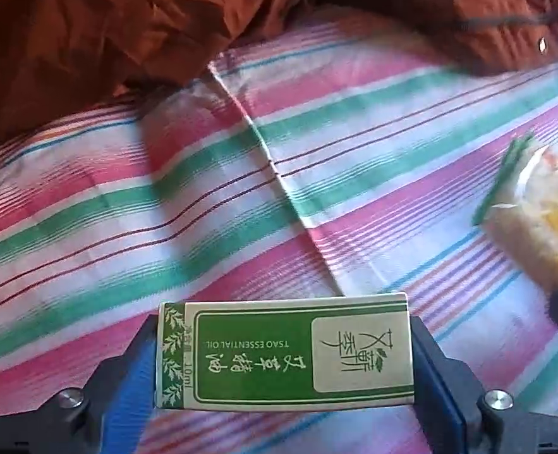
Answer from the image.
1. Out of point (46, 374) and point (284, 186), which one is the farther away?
Point (284, 186).
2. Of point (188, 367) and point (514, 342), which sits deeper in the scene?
Point (514, 342).
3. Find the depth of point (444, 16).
Around 22.7cm.
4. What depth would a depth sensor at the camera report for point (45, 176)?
Around 17.8cm.
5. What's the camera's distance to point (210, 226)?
Around 17.5cm.
